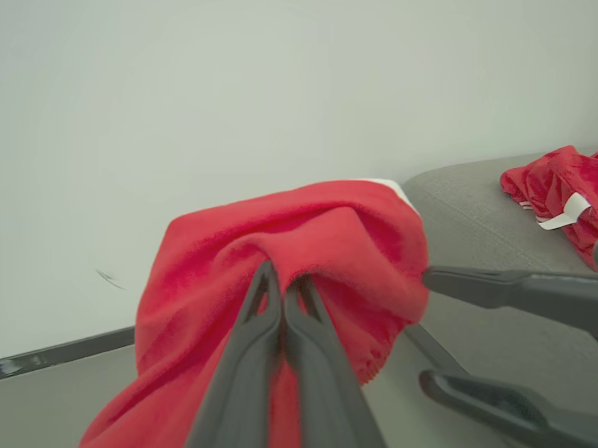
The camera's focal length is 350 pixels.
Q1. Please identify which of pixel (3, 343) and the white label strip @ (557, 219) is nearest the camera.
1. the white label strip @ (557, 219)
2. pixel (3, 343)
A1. 1

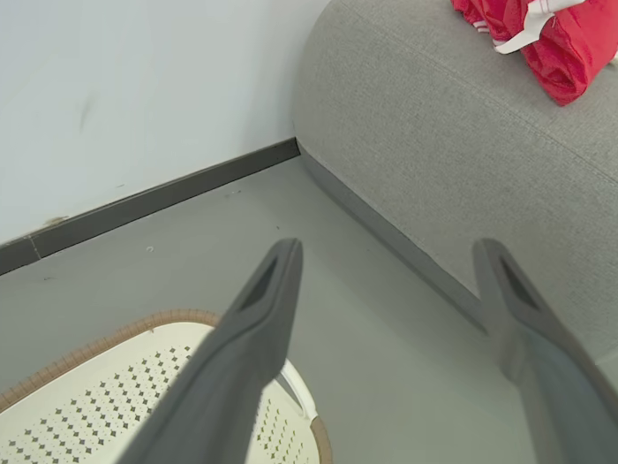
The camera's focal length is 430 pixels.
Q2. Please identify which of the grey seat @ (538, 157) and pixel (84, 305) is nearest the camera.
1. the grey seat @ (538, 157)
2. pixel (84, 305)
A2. 1

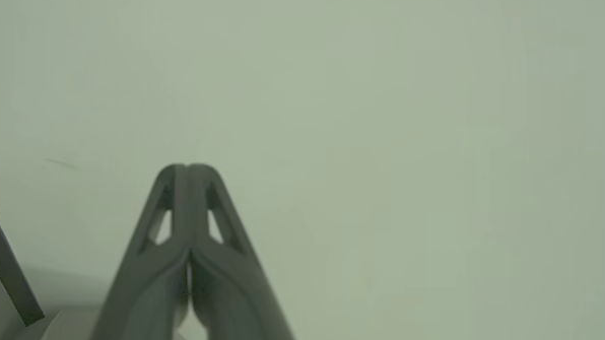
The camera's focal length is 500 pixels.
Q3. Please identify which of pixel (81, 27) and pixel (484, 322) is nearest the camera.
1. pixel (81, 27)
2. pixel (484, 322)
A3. 1

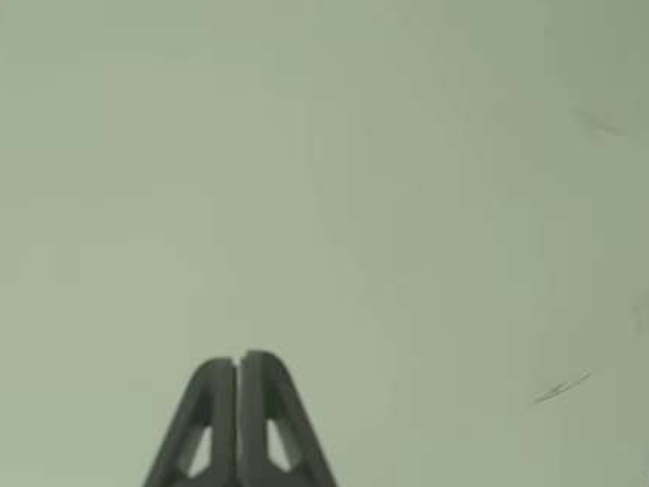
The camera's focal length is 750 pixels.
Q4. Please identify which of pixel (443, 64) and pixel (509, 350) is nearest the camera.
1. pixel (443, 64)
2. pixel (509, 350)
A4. 1

